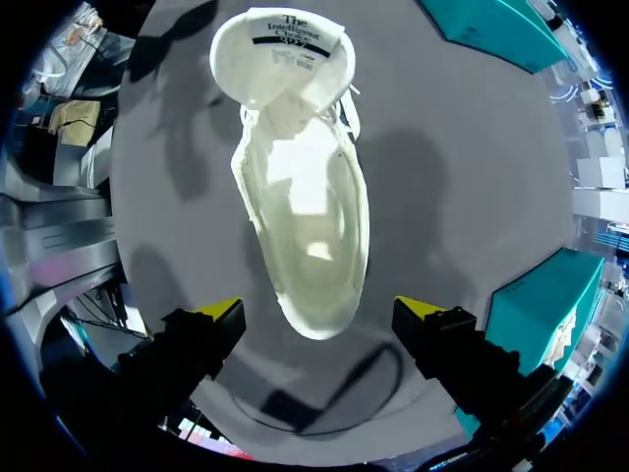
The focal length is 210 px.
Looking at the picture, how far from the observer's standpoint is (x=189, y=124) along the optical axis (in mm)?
215

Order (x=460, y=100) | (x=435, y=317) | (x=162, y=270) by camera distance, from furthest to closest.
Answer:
(x=162, y=270)
(x=460, y=100)
(x=435, y=317)

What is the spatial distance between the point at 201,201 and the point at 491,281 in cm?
42.1

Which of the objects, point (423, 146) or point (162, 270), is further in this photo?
point (162, 270)

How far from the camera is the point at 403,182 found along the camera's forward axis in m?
0.22

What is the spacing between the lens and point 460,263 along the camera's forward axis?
224 mm

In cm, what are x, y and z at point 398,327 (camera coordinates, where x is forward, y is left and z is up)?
(9.6, -4.3, -5.4)

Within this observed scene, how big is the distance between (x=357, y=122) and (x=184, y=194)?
0.23 meters

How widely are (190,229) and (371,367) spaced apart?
317mm

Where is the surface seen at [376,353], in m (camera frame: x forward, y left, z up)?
(0.244, -0.081, -0.177)

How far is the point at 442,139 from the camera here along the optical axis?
0.21 m

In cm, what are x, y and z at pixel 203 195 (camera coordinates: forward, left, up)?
(22.5, 14.0, 3.8)

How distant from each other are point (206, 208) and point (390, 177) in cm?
21.8

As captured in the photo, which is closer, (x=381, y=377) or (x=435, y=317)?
(x=435, y=317)

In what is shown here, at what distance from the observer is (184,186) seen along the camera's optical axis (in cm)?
22.5

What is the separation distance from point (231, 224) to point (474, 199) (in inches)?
12.03

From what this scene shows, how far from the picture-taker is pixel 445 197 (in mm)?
216

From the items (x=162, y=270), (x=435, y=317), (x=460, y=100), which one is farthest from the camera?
(x=162, y=270)

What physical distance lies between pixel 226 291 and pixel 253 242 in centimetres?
7.8

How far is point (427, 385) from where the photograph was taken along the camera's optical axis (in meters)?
0.25

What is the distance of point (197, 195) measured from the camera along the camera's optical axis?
22.6 cm

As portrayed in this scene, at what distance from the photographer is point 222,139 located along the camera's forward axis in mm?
216
